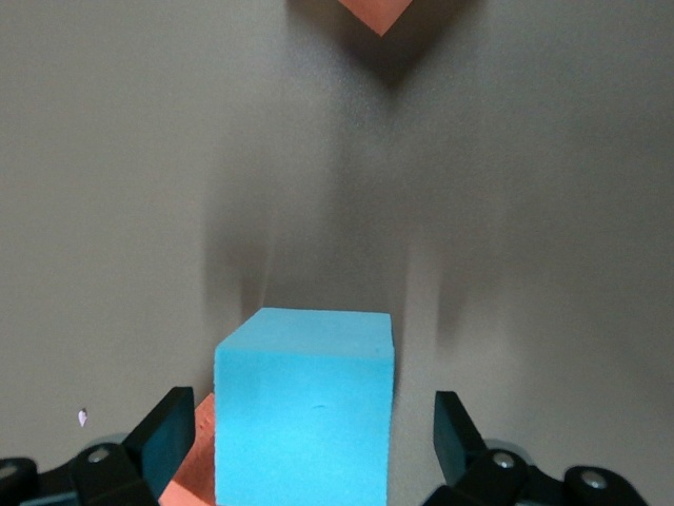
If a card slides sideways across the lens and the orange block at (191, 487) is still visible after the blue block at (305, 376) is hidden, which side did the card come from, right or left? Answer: right
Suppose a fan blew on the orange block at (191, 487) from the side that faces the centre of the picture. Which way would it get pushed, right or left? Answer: left
